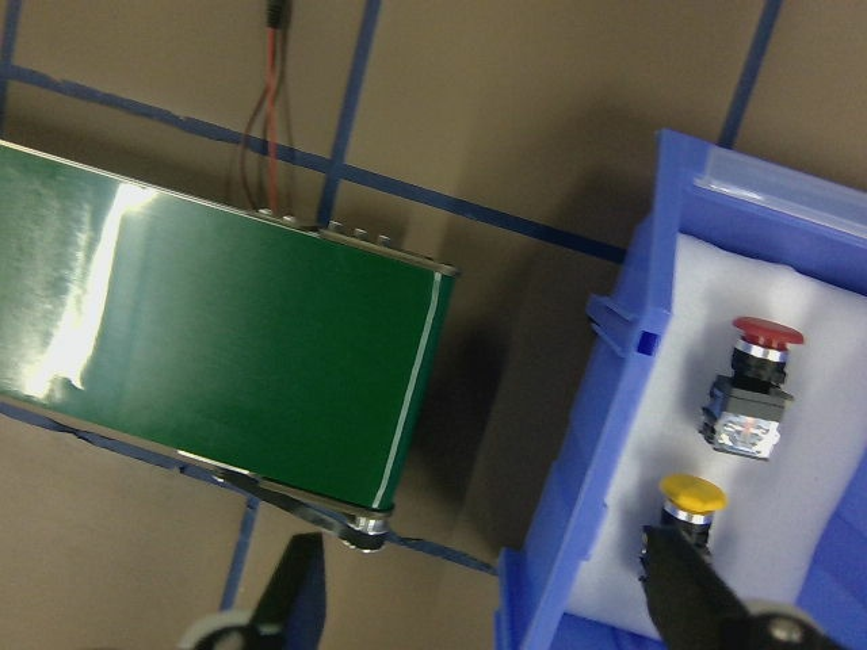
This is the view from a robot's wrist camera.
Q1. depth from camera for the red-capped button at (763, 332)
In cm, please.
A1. About 35.8 cm.

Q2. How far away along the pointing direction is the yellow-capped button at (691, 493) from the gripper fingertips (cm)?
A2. About 21.5 cm.

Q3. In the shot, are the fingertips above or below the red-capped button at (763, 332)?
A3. Below.

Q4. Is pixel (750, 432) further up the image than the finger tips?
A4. Yes.

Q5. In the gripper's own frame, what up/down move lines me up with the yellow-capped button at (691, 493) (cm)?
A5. 6.8 cm down.

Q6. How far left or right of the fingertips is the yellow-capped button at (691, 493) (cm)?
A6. 14.2 cm to the right.

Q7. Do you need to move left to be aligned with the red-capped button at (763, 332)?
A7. No.

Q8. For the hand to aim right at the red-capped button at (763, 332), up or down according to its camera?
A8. Up.

